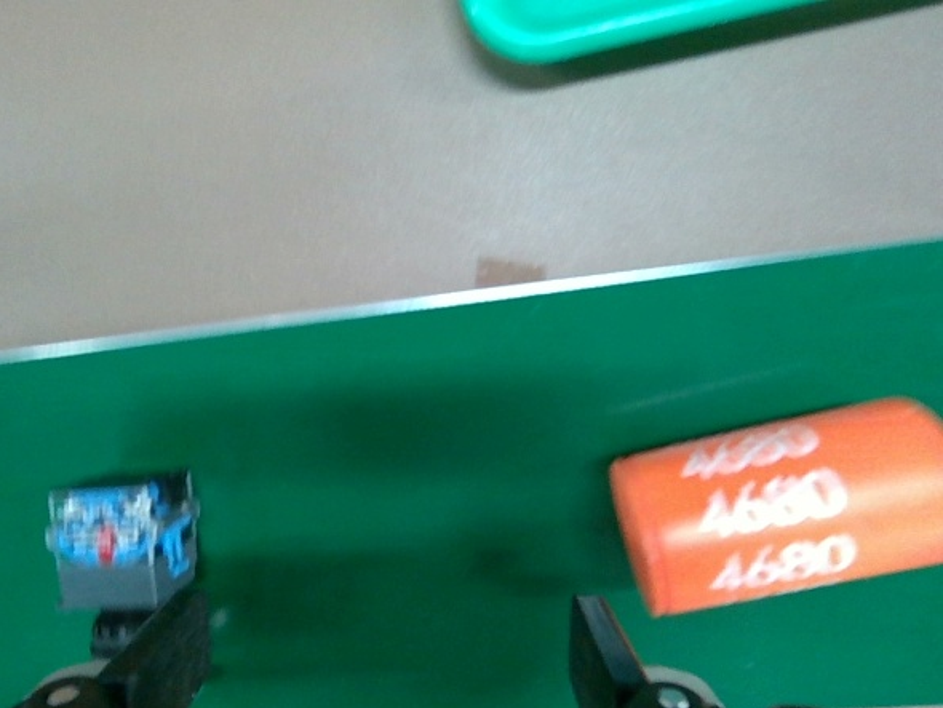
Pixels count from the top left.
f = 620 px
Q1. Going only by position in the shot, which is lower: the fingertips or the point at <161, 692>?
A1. The point at <161, 692>

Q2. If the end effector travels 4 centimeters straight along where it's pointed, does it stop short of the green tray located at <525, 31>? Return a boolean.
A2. True

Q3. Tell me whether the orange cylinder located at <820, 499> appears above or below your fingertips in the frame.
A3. Above

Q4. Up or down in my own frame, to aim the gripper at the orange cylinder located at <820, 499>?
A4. up

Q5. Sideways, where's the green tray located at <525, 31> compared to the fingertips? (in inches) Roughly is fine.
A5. 2 to the right

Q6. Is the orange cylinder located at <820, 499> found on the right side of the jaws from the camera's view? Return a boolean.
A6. True

